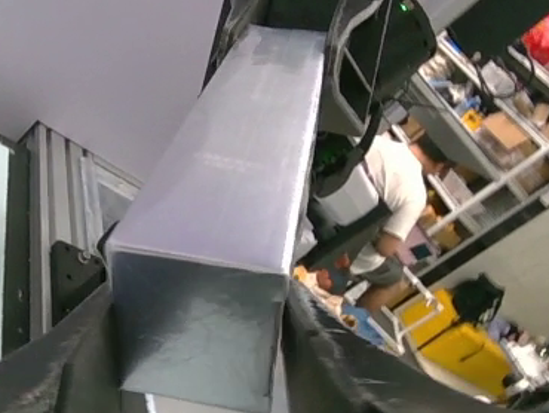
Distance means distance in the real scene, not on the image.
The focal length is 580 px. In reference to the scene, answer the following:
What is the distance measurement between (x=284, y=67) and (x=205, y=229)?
0.112 m

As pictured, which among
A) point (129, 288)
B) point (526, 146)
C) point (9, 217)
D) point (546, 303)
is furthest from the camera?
point (546, 303)

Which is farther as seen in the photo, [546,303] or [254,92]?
[546,303]

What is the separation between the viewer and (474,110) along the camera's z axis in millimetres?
4296

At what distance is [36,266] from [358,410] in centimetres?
55.1

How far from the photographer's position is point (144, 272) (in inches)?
4.46

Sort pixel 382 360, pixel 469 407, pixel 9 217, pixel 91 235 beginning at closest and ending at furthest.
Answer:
pixel 469 407 → pixel 382 360 → pixel 9 217 → pixel 91 235

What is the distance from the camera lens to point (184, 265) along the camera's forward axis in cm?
11.2

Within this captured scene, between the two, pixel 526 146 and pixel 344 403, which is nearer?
pixel 344 403

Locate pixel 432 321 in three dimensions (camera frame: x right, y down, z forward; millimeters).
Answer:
(1117, 825, 4262)

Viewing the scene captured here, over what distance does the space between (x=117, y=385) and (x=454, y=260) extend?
4443mm

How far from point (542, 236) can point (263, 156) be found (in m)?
4.517

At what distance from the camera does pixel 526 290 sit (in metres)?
4.428

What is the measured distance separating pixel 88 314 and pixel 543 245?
4596mm

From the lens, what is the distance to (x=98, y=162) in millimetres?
800

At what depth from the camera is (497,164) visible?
4140 millimetres

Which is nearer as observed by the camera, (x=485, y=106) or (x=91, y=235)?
(x=91, y=235)

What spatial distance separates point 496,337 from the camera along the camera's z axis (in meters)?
4.530

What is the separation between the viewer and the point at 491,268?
4.358m

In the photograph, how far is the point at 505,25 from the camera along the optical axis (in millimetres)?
919

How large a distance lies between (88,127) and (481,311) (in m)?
4.009

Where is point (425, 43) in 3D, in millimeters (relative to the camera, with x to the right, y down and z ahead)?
(100, -109, 407)

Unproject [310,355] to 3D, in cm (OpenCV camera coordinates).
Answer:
(0.7, 2.8, 10.8)
